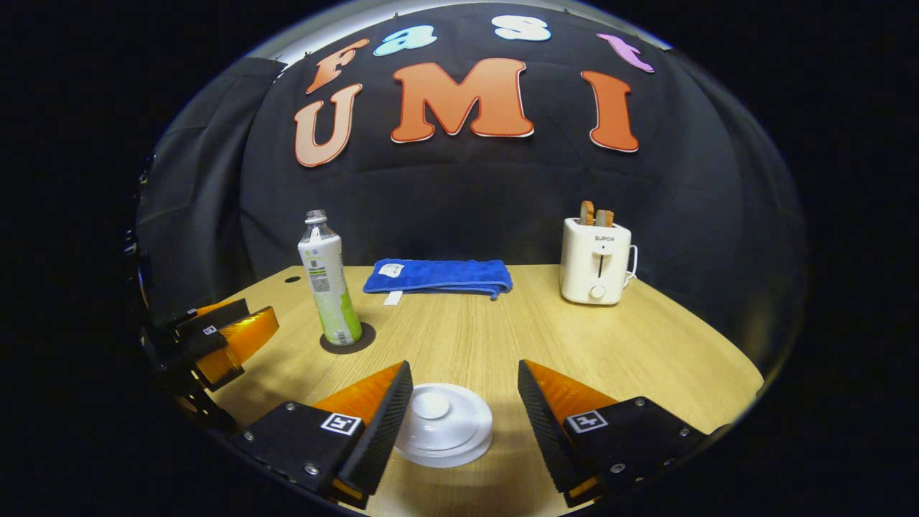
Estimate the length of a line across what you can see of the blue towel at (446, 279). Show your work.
Physical size ≈ 35.6 cm
Endpoints: (368, 279), (510, 280)
Apparent size = √((510 - 368)² + (280 - 279)²) = 142 px
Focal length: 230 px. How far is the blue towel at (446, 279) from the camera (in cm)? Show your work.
Depth = focal length · physical size / apparent size = 230 · 35.6 / 142 = 57.7 cm
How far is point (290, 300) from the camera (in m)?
0.45
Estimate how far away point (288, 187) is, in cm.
60.9
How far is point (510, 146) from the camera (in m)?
0.54
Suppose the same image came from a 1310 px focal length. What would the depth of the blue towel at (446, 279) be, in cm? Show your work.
Depth = focal length · physical size / apparent size = 1310 · 35.6 / 142 = 328.4 cm
